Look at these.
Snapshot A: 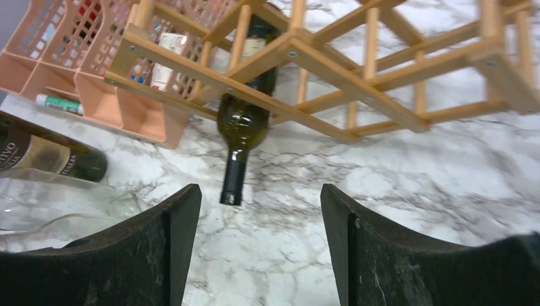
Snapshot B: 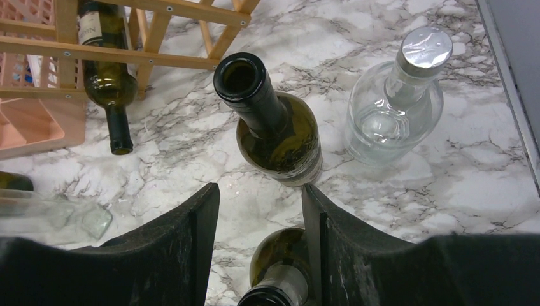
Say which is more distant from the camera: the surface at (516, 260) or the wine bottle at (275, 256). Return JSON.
{"result": "wine bottle at (275, 256)"}
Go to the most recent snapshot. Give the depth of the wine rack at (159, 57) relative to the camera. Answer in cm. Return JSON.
{"result_cm": 41.9}
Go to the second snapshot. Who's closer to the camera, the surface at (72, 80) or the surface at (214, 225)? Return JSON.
{"result": "surface at (214, 225)"}
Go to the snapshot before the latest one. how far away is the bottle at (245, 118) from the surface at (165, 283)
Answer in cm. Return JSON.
{"result_cm": 27.6}
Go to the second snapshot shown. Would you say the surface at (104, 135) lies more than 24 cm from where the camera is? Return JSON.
{"result": true}
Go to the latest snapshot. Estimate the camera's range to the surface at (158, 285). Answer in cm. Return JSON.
{"result_cm": 6.9}
